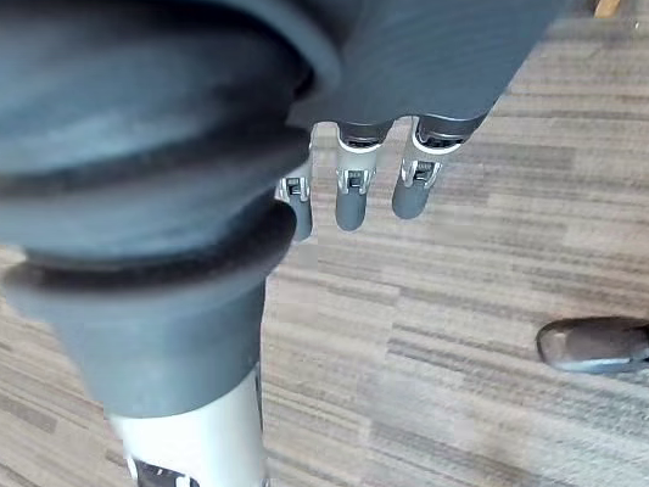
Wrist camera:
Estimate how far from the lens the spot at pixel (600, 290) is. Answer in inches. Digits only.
19
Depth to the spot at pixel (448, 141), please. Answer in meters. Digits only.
0.12
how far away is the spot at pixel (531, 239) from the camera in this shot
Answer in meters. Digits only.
0.50
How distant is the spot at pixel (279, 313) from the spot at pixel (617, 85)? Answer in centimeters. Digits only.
56
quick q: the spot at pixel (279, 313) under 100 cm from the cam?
yes
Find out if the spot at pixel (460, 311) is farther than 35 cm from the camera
yes
